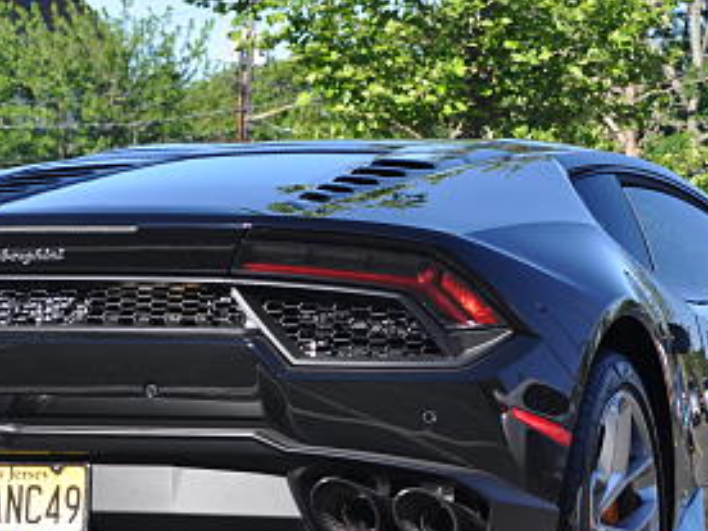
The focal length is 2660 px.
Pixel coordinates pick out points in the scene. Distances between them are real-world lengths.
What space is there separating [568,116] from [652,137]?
21455 millimetres

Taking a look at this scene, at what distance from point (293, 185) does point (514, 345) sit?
0.82 m

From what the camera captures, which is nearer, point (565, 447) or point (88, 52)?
point (565, 447)

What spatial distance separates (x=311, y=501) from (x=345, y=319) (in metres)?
0.41

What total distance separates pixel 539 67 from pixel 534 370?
27896 mm

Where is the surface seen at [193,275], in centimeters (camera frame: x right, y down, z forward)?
(-35, 2, 585)

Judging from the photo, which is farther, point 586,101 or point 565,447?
point 586,101

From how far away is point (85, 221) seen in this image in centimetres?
600

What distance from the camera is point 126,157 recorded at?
23.7 feet

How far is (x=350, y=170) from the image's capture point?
21.7 ft

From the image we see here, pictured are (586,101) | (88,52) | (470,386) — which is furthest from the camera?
(88,52)

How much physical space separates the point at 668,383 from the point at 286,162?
1.12m

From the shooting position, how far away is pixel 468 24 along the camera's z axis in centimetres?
3341

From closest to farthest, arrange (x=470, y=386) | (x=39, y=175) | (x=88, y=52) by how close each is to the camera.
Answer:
(x=470, y=386)
(x=39, y=175)
(x=88, y=52)

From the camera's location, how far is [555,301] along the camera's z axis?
6012 mm

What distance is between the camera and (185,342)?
579cm

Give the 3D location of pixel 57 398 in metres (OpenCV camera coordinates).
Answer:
(-0.65, 0.29, 5.86)

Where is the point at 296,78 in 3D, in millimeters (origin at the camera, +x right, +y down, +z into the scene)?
(-733, -2382, 34060)

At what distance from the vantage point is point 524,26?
3327 cm

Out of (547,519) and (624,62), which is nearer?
(547,519)

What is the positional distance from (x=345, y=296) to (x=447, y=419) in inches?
14.4

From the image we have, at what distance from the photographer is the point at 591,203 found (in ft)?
22.6

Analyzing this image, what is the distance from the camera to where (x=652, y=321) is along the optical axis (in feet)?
21.4
